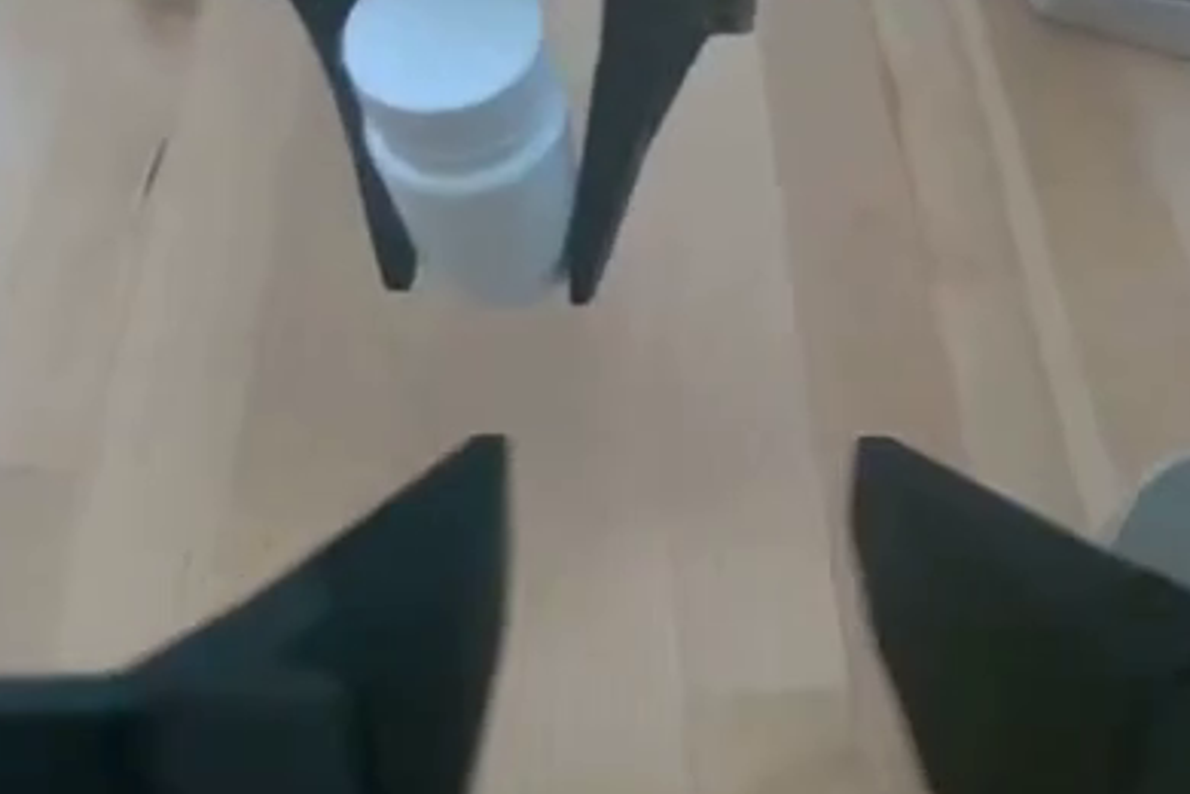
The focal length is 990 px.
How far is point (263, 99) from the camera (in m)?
0.397
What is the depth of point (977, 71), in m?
0.398
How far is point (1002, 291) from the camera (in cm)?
34.8
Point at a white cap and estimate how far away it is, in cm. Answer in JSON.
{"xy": [459, 90], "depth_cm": 17.0}
